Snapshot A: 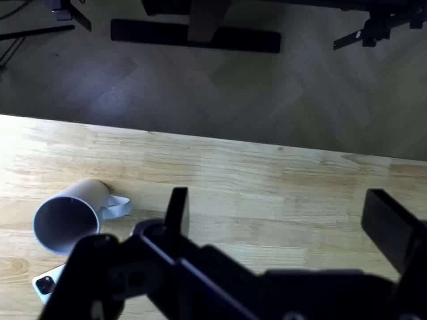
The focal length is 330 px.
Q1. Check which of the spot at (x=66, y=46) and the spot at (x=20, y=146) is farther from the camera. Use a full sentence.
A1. Comparing the spot at (x=20, y=146) and the spot at (x=66, y=46), the more distant object is the spot at (x=66, y=46).

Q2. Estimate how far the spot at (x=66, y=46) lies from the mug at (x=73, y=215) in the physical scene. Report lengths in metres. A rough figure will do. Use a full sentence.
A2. Between the mug at (x=73, y=215) and the spot at (x=66, y=46), the distance is 0.84 m.

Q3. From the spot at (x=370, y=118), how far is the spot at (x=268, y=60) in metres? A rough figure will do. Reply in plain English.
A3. Straight-line distance, the spot at (x=370, y=118) to the spot at (x=268, y=60): 0.50 m.

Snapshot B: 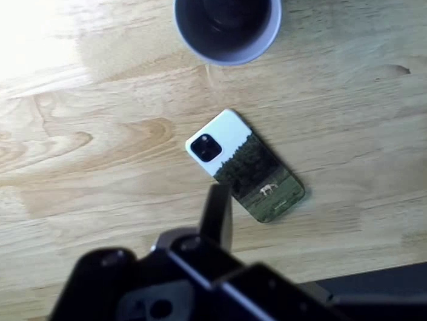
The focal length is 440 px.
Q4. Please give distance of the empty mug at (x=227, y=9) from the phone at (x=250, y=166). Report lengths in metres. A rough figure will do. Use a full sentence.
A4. The actual distance between the empty mug at (x=227, y=9) and the phone at (x=250, y=166) is close to 0.18 m.

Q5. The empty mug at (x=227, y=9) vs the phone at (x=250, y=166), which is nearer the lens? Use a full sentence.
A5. In the depth comparison of the empty mug at (x=227, y=9) and the phone at (x=250, y=166), the closer one is the empty mug.

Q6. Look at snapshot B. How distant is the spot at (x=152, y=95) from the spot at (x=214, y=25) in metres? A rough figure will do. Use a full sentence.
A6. The Euclidean distance from the spot at (x=214, y=25) to the spot at (x=152, y=95) measures 0.11 m.

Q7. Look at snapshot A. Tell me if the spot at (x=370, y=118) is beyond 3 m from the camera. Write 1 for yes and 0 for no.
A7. 0

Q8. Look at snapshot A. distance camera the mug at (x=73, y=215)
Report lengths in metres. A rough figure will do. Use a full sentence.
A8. The estimated depth of the mug at (x=73, y=215) from the camera is 0.54 m.

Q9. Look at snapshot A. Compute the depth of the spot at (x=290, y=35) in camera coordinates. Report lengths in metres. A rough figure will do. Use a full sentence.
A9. From the lens, the spot at (x=290, y=35) is about 1.26 m away.

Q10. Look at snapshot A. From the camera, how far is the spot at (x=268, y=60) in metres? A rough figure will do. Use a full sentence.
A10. The image puts the spot at (x=268, y=60) at a depth of 1.26 m.

